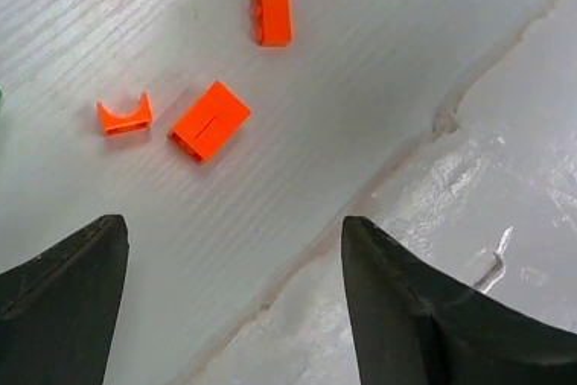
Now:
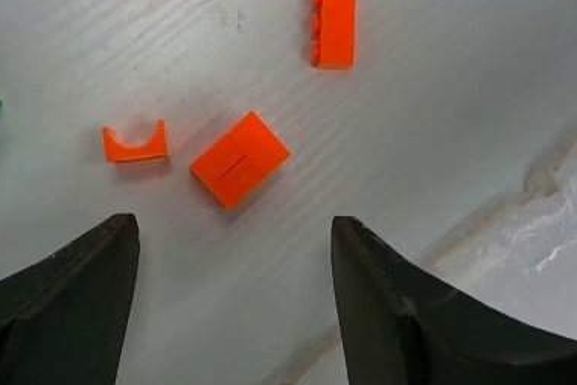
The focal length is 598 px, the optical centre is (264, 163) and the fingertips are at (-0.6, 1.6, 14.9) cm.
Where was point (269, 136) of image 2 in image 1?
[233, 99]
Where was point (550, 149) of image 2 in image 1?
[449, 96]
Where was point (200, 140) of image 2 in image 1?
[175, 109]
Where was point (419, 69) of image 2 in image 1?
[343, 41]
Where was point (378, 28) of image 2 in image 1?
[307, 11]
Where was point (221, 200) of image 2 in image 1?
[199, 153]
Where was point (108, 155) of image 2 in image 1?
[103, 125]
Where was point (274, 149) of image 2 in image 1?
[238, 109]
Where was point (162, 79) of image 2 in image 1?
[137, 63]
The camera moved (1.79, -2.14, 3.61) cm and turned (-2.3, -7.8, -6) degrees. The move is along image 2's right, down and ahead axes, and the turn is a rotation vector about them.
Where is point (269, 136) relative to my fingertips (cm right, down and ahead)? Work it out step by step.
In image 1: (233, 99)
Lens distortion: small
With the camera's turn undone = (233, 99) rotated by (2.3, 7.8, 6) degrees = (323, 76)
Shift in y = 76 − 136 = -60 px
Pixels from centre = 76 − 163 = -87 px
Depth = (focal length × move down − pixels from centre × move ahead) ÷ shift = (598 × (-2.14) − (-87) × 3.61) ÷ (-60) = (-1279.72 − (-314.07)) ÷ (-60) = -965.65 ÷ (-60) = 16.1 cm
Right of the camera = (x − centre x) × depth ÷ focal length = (269 − 264) × 16.1 ÷ 598 = 0.1 cm
Down from the camera = (y − centre y) × depth ÷ focal length = (136 − 163) × 16.1 ÷ 598 = -0.7 cm
From the fingertips = (right, down, depth) − fingertips = (0.1, -0.7, 16.1) − (-0.6, 1.6, 14.9) = (0.7, -2.3, 1.2) cm
Would closing now pinch that exact spot? no
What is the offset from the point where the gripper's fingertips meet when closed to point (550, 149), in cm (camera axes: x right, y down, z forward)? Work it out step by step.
In image 1: (449, 96)
Lens distortion: small
With the camera's turn undone = (449, 96) rotated by (2.3, 7.8, 6) degrees = (552, 93)
Shift in y = 93 − 149 = -56 px
Pixels from centre = 93 − 163 = -70 px
Depth = (focal length × move down − pixels from centre × move ahead) ÷ shift = (598 × (-2.14) − (-70) × 3.61) ÷ (-56) = (-1279.72 − (-252.7)) ÷ (-56) = -1027.02 ÷ (-56) = 18.3 cm
Right of the camera = (x − centre x) × depth ÷ focal length = (550 − 264) × 18.3 ÷ 598 = 8.8 cm
Down from the camera = (y − centre y) × depth ÷ focal length = (149 − 163) × 18.3 ÷ 598 = -0.4 cm
From the fingertips = (right, down, depth) − fingertips = (8.8, -0.4, 18.3) − (-0.6, 1.6, 14.9) = (9.4, -2.0, 3.4) cm
Would closing now pinch that exact spot? no
